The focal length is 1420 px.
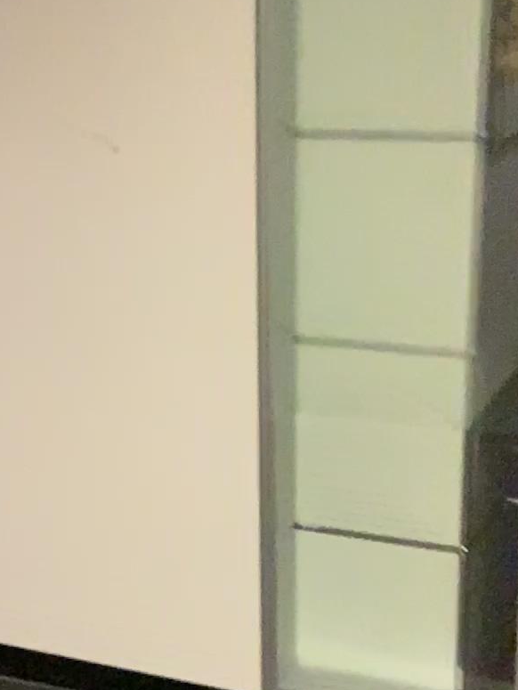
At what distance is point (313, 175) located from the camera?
2.38 m

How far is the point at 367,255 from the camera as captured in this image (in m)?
2.38

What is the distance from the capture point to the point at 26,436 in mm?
2591

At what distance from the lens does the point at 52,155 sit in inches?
95.5

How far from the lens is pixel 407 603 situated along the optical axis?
251cm

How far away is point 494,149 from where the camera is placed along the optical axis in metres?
2.25

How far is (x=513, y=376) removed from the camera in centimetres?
235

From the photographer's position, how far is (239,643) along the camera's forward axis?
2.52m

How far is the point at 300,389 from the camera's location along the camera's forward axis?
247cm
